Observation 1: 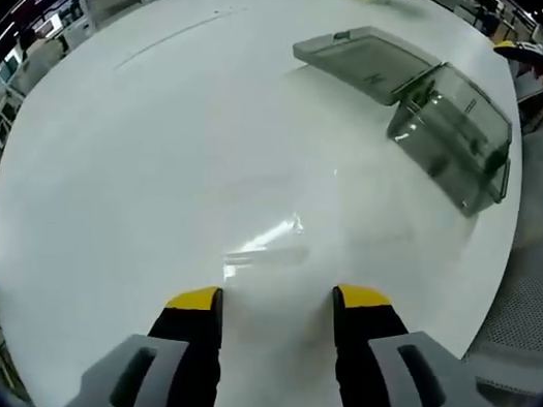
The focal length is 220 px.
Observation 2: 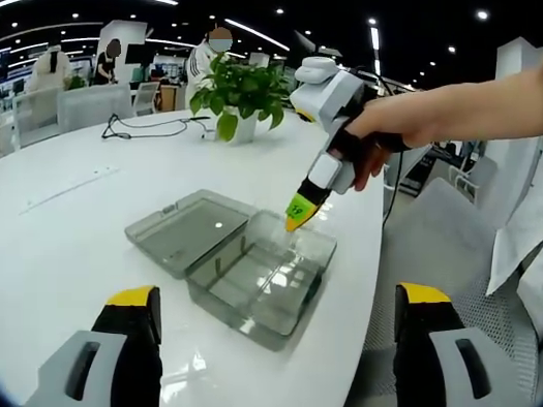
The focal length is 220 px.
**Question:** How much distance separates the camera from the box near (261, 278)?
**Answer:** 26.0 centimetres.

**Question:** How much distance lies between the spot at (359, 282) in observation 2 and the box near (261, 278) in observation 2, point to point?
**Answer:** 13.8 centimetres.

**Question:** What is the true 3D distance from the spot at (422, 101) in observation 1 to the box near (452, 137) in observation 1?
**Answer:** 5.3 centimetres.

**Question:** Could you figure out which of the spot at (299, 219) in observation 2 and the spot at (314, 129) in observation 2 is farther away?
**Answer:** The spot at (314, 129) in observation 2.

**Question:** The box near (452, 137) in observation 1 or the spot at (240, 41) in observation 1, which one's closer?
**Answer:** The box near (452, 137) in observation 1.

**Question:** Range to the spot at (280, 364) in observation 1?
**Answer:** 10.7 centimetres.

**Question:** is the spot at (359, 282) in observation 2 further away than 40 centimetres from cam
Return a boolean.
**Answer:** False

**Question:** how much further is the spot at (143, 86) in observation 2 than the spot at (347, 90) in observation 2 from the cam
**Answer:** 187.3 centimetres.

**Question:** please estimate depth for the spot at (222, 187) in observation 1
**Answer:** 15.3 centimetres.

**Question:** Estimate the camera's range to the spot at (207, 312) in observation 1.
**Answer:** 8.4 centimetres.

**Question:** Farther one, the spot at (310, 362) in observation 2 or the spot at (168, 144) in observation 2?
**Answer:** The spot at (168, 144) in observation 2.

